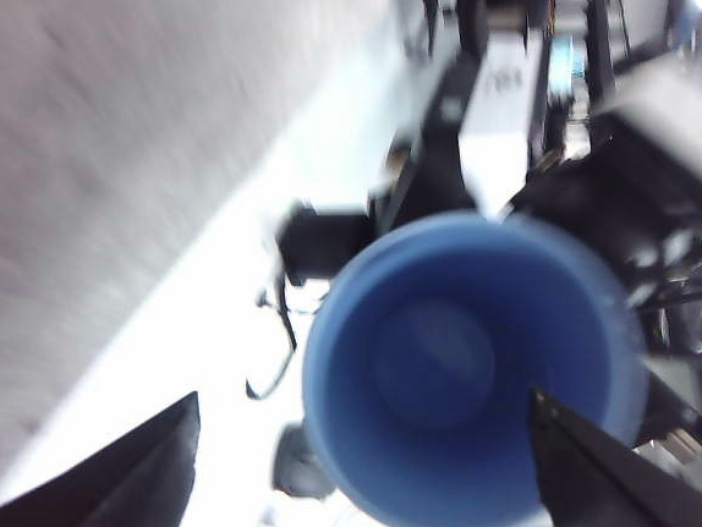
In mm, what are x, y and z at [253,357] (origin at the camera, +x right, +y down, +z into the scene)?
(-71, 69, 407)

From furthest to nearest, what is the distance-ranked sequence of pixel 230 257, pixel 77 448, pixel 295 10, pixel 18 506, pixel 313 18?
pixel 313 18 > pixel 295 10 > pixel 230 257 > pixel 77 448 > pixel 18 506

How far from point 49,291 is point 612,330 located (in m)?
0.22

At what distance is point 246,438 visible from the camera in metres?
0.40

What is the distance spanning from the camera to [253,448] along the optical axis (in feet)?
1.36

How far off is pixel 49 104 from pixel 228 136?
0.14 metres

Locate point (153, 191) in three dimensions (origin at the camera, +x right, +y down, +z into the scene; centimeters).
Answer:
(-10.6, -3.9, 30.4)

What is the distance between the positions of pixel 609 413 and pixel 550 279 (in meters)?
0.04

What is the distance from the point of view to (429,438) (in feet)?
0.62

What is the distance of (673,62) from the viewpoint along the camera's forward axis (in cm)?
20.3

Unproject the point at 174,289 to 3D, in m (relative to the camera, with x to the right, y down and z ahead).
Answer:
(-0.102, 0.015, 0.324)

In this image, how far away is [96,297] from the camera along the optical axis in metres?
0.27

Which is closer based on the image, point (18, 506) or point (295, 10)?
point (18, 506)

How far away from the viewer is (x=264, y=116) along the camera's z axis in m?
0.41

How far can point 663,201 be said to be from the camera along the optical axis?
0.20 metres

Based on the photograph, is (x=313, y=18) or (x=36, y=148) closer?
(x=36, y=148)

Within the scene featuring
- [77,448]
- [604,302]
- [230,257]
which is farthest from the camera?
[230,257]

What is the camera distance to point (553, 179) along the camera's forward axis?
0.756 feet

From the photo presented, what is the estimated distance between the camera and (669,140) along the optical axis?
0.626 feet

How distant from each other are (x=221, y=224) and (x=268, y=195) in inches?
2.56

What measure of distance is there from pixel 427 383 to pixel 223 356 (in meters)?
0.20

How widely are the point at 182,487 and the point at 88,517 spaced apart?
3.3cm

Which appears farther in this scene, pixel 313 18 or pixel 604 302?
pixel 313 18
